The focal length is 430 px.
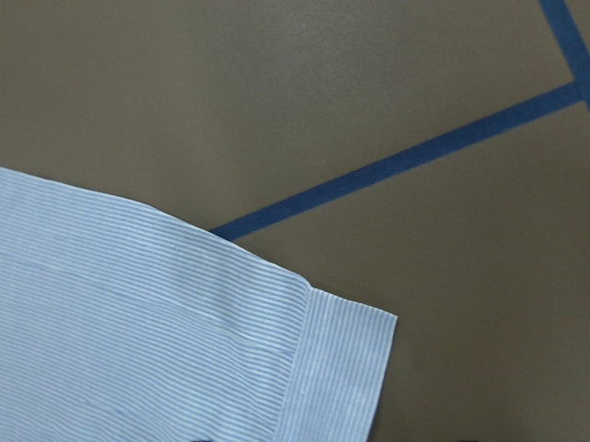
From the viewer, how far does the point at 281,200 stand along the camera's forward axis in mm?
223

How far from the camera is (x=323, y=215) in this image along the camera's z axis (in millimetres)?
217

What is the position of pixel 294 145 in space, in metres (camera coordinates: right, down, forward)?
(-0.001, -0.038, 0.222)

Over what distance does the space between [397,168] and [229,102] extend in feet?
0.318

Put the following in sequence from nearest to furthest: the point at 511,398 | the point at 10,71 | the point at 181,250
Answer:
the point at 511,398, the point at 181,250, the point at 10,71

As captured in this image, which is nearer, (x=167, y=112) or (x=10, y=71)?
(x=167, y=112)

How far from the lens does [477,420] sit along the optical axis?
19.7cm

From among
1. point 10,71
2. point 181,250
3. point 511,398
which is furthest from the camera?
point 10,71

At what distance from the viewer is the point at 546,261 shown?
7.62 inches

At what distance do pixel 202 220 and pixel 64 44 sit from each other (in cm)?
14.1

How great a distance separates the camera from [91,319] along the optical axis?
0.245 metres

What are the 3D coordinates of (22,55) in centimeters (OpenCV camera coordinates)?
(-17.1, -10.2, 26.5)

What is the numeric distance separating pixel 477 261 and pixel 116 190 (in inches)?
7.77

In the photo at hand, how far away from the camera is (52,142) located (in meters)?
0.257

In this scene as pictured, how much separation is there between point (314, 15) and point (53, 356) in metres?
0.243

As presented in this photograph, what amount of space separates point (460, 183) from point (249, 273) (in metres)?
0.114

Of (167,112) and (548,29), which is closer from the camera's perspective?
(548,29)

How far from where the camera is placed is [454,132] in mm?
205

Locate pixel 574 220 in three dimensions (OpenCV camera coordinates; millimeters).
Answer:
(126, 0, 192)

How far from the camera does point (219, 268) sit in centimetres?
22.7

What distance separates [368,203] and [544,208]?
0.261 ft

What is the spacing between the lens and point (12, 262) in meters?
0.259

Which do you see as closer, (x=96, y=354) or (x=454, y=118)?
(x=454, y=118)
